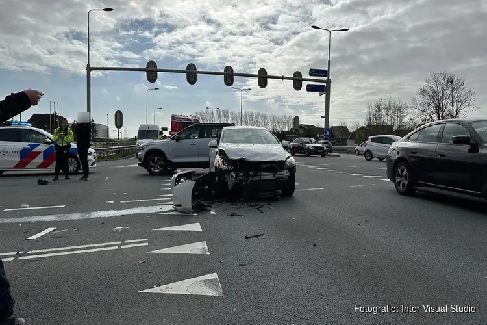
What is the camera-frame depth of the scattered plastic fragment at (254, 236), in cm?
501.2
